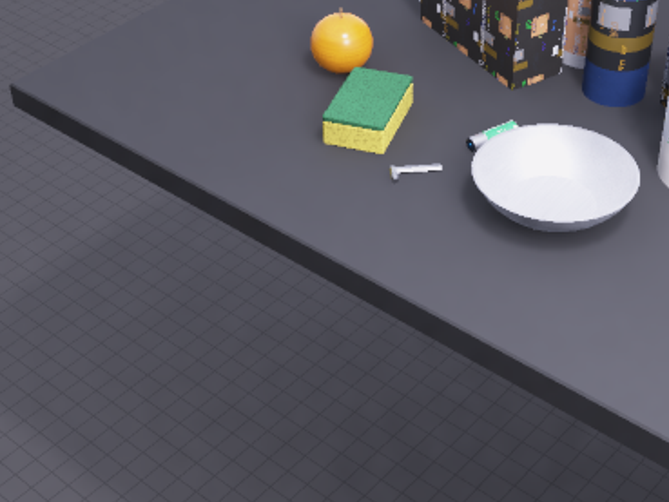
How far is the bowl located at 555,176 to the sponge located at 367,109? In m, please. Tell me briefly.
About 0.182 m.
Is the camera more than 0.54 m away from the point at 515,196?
Yes
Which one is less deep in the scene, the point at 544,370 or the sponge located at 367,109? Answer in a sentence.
It looks like the point at 544,370 is nearer.
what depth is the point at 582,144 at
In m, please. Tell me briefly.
1.124 m, roughly.
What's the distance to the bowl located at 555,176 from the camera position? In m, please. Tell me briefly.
1.127 m, roughly.
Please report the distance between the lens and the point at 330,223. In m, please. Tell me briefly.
Roughly 1.090 m from the viewpoint.
